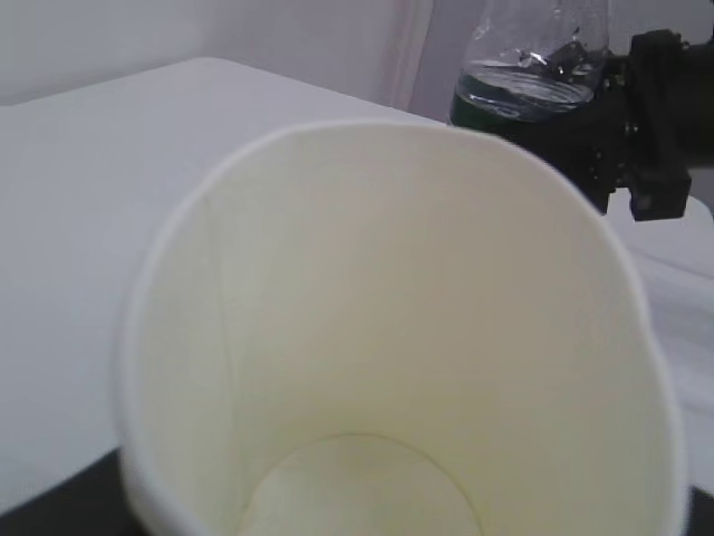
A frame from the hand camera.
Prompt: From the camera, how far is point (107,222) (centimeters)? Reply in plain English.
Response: Roughly 30.9 cm.

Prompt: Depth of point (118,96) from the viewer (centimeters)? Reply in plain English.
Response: Maybe 47.3 cm.

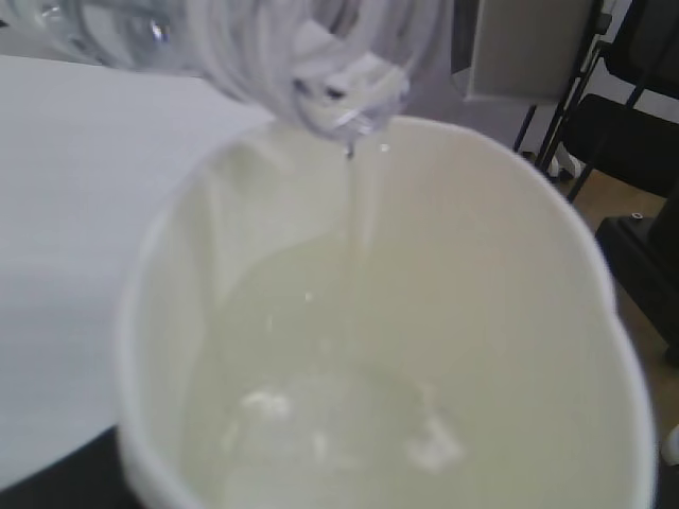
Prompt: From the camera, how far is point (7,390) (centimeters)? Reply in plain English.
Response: Roughly 19.8 cm.

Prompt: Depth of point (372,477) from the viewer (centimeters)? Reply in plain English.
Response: Maybe 16.9 cm.

